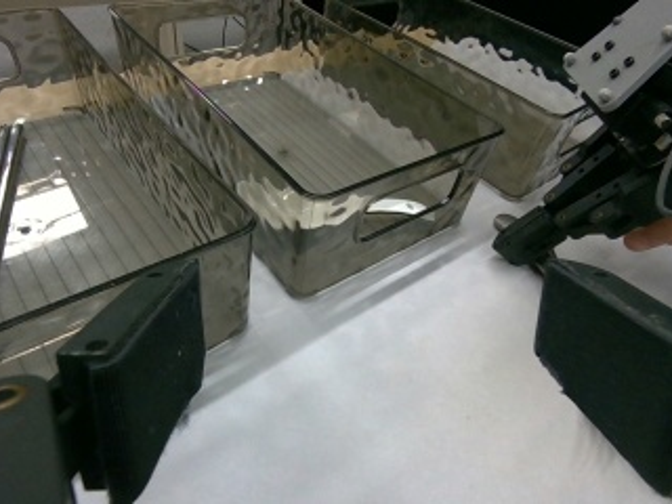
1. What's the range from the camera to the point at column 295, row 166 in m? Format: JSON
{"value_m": 0.350}
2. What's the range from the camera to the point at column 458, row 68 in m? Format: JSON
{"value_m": 0.351}
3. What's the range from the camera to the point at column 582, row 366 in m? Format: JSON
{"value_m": 0.085}
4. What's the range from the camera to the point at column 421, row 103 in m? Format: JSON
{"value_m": 0.329}
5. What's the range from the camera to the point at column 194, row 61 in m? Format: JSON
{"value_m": 0.403}
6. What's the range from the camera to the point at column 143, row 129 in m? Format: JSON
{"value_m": 0.258}
